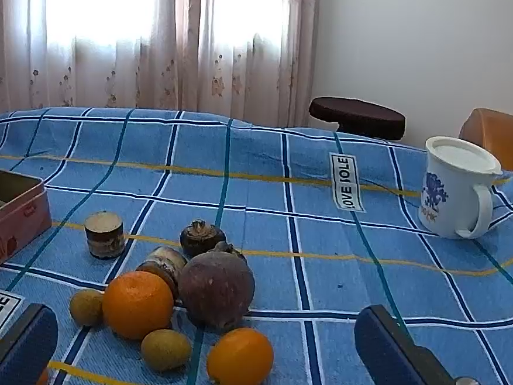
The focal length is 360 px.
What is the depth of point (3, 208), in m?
0.28
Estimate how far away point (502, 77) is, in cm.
160.0
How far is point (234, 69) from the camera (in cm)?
185.1
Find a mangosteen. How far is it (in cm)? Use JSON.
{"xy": [202, 237], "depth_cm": 30.6}
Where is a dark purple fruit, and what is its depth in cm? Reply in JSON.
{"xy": [217, 284], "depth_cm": 21.9}
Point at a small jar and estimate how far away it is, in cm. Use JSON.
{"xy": [103, 233], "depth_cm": 29.0}
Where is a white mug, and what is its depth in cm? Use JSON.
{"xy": [455, 186], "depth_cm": 31.8}
